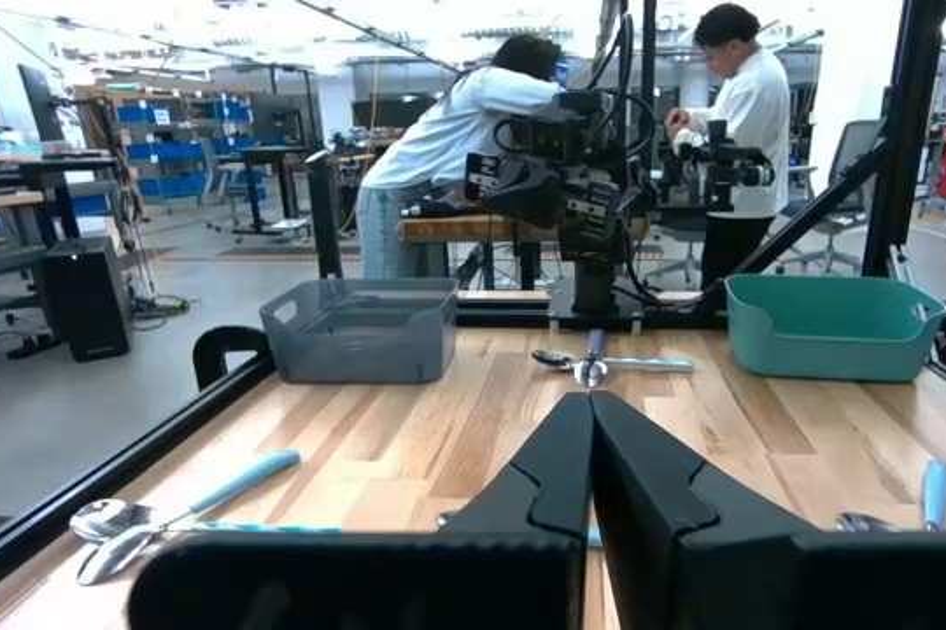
What left-right and up-down translation of the end effector aligns it with the light-blue handle at <279, 461>, leaving depth alone in meters? Roughly is fine.
left: 0.22, then down: 0.21

What is the depth gap between the gripper fingertips and the light-blue handle at <279, 461>, along the approach direction only in meters? Roughly is fine. Leave out the unit.
0.29

